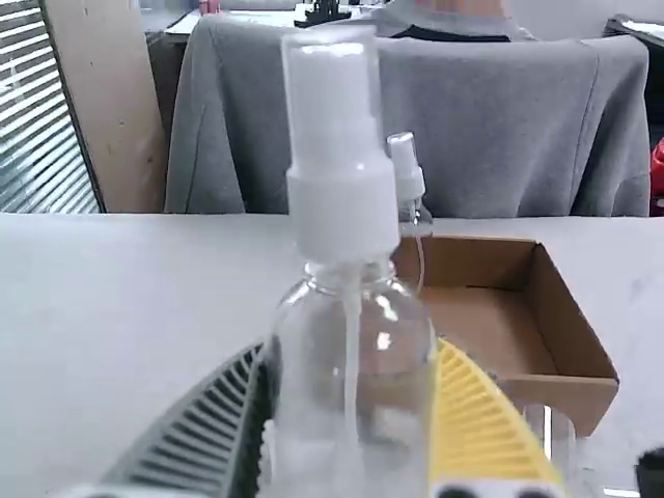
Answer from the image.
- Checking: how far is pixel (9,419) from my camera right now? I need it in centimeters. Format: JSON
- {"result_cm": 36.2}
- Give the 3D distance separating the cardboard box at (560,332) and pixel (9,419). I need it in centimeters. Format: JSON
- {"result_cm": 45.5}
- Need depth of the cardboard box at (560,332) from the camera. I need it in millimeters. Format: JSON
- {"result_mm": 409}
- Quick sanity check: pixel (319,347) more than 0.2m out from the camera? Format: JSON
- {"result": false}
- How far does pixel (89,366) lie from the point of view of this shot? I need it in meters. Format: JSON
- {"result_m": 0.406}
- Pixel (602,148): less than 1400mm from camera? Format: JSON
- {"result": true}
